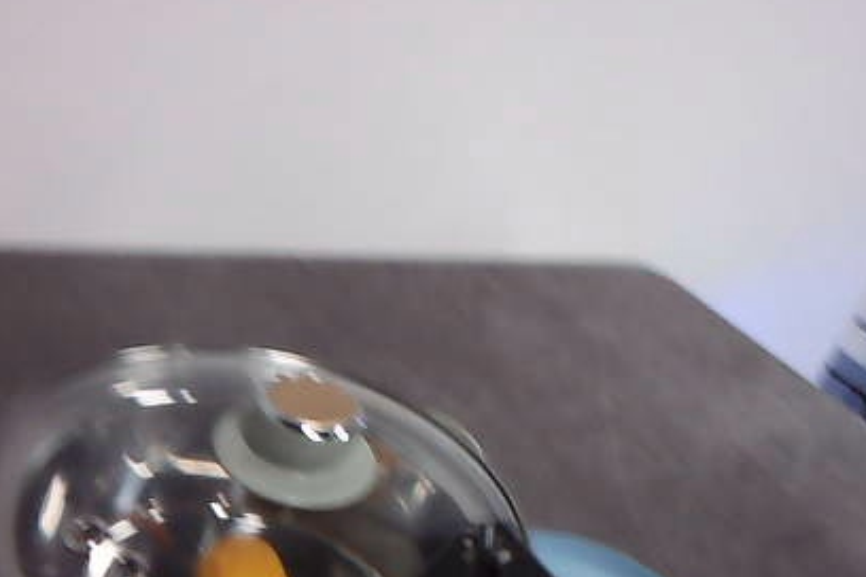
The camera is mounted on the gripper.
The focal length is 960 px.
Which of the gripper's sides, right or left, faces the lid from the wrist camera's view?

left

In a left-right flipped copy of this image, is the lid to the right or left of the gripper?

right

